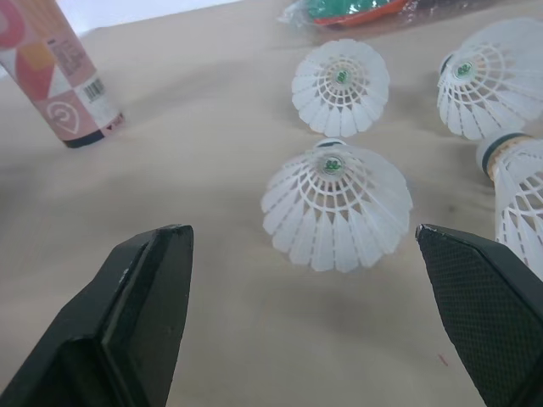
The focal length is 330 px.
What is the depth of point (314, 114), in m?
0.233
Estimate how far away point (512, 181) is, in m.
0.139
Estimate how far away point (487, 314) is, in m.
0.068
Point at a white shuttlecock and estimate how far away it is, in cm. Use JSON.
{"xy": [340, 84], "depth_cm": 23.4}
